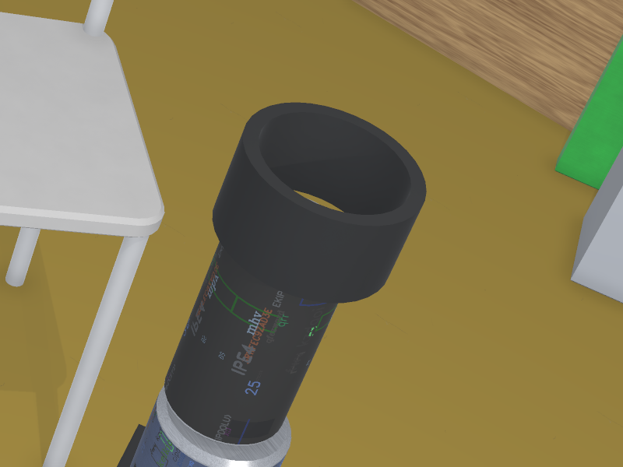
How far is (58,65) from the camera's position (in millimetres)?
2328

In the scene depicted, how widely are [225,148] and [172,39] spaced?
32.6 cm

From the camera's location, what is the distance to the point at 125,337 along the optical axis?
267.0cm

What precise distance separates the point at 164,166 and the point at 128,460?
191.9cm

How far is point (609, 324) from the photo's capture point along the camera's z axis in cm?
311.9

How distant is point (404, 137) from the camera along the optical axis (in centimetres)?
336.7

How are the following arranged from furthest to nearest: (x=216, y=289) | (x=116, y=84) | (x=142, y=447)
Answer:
(x=116, y=84)
(x=142, y=447)
(x=216, y=289)

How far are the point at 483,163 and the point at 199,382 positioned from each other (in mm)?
2532

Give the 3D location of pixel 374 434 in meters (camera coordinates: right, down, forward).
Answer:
(0.094, 0.303, 2.689)

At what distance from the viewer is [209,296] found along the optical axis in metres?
0.879

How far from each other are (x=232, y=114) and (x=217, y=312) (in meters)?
2.371

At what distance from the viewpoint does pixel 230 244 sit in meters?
0.835

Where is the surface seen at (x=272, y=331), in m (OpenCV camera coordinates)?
(-0.019, 0.047, 0.865)

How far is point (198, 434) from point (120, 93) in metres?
1.452

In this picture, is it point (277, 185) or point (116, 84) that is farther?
point (116, 84)

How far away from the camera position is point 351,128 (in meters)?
0.871

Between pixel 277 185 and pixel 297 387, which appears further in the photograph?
pixel 297 387

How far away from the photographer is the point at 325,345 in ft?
9.226

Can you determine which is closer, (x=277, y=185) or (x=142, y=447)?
(x=277, y=185)

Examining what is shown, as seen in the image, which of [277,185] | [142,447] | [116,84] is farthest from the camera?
[116,84]

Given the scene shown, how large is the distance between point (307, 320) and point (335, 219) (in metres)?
0.081

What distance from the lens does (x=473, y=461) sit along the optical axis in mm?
2716

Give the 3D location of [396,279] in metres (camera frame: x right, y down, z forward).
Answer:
(0.144, 0.078, 3.010)
